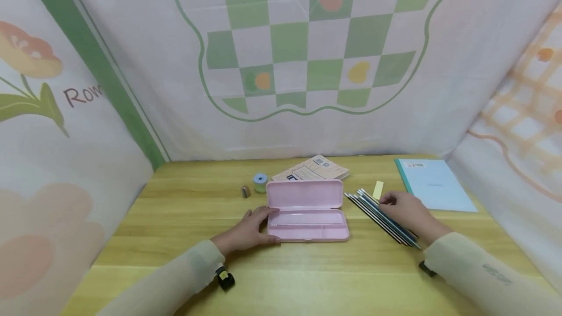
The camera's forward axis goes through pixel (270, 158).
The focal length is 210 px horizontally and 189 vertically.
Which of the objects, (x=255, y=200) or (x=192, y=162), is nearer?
(x=255, y=200)

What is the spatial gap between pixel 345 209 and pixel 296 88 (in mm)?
394

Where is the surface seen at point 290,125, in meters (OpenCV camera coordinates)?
(0.064, -0.116, 0.665)

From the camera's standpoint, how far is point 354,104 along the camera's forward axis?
0.59 m

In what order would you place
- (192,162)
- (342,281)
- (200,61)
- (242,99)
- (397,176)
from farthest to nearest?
(192,162)
(397,176)
(242,99)
(200,61)
(342,281)

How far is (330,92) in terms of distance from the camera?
564 mm

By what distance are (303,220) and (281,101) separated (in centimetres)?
36.6

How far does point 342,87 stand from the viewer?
0.55 metres

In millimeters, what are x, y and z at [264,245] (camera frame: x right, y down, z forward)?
(-14, 238, 513)

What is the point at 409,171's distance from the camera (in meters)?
0.66

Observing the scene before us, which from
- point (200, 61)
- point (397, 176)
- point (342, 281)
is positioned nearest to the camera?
point (342, 281)

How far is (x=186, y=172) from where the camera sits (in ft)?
2.50

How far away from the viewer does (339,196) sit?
0.56 metres

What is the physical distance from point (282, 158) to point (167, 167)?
43.7 centimetres

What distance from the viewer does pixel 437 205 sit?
0.56 meters

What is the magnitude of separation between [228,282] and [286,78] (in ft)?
1.79

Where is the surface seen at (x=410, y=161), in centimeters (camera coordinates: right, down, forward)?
(46.5, 1.4, 69.6)

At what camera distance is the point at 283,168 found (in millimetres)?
748

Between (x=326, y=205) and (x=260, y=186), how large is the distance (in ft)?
0.71

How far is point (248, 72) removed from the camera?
530 mm

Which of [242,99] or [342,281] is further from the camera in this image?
[242,99]

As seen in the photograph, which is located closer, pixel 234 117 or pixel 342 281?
pixel 342 281

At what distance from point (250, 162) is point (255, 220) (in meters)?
0.32
